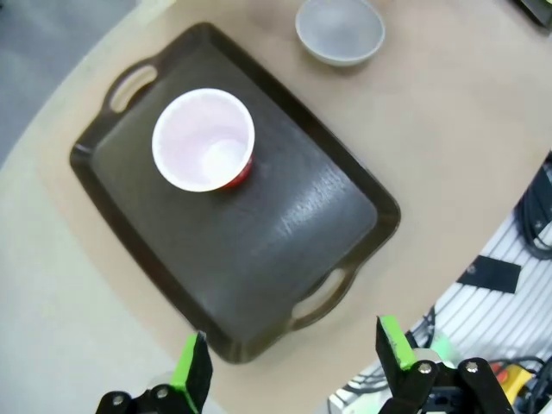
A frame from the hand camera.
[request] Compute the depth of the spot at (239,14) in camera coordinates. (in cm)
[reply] 39.6
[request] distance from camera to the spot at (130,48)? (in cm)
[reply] 40.5
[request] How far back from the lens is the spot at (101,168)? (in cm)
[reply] 39.9
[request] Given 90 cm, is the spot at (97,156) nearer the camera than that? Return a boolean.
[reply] true
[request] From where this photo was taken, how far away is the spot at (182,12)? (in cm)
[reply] 40.2
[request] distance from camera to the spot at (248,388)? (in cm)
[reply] 38.0
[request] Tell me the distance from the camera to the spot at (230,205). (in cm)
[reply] 38.3
